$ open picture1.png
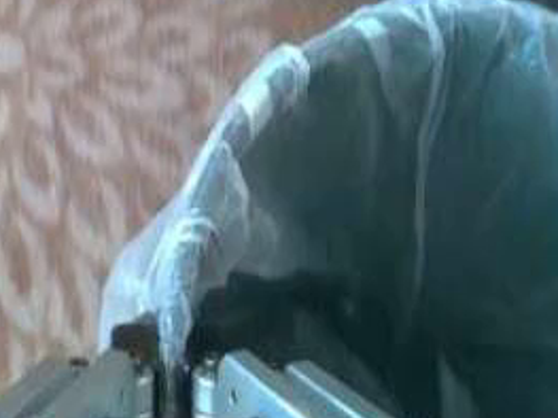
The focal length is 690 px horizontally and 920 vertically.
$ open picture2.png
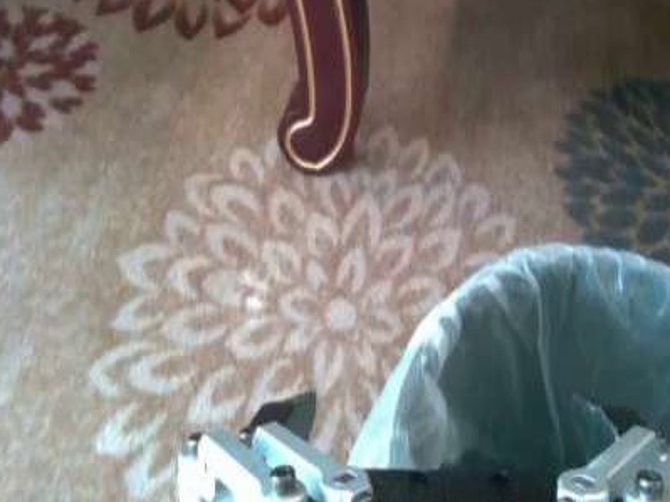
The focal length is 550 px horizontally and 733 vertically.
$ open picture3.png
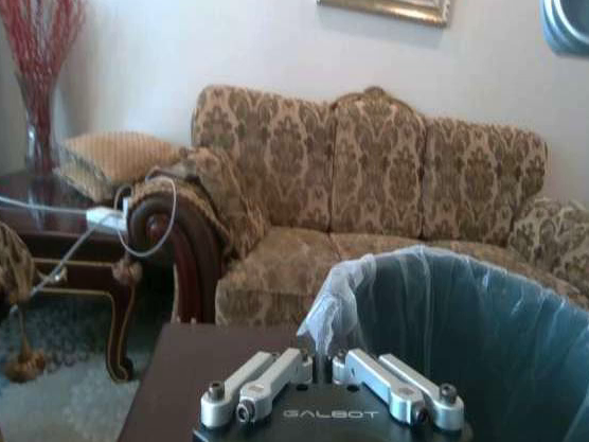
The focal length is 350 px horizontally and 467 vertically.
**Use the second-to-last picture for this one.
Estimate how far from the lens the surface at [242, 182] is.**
roughly 710 mm

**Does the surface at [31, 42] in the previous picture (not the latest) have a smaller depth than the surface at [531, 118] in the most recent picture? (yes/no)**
yes

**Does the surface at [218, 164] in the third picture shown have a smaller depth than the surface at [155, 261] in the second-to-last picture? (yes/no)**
no

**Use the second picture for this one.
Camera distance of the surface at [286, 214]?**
roughly 682 mm

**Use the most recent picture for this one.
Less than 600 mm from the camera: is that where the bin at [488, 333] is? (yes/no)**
yes

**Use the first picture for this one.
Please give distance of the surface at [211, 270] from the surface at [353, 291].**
roughly 76 mm

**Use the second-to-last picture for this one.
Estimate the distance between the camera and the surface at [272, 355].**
roughly 591 mm

